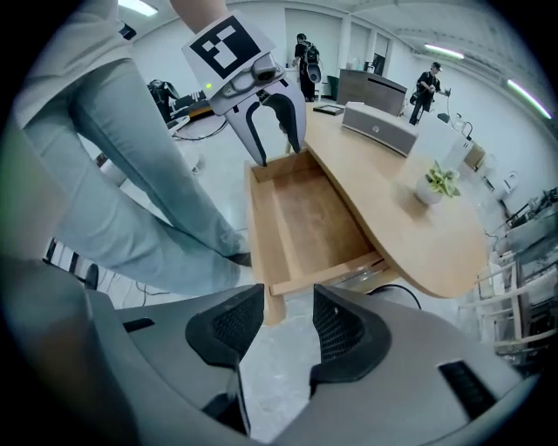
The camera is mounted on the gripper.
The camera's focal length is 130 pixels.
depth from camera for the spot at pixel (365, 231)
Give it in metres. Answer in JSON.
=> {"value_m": 0.184}
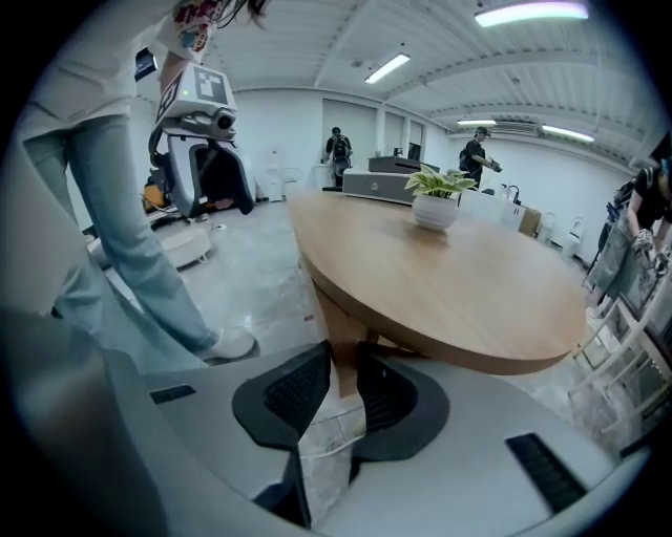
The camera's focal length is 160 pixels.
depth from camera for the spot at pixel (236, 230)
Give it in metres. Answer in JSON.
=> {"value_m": 1.595}
